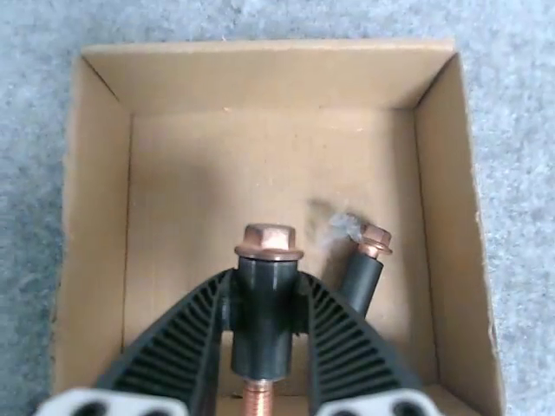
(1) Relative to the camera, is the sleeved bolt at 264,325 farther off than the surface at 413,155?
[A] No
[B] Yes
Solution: A
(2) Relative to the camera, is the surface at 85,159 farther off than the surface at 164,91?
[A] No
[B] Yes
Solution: A
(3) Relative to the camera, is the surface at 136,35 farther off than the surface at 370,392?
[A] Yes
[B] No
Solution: A
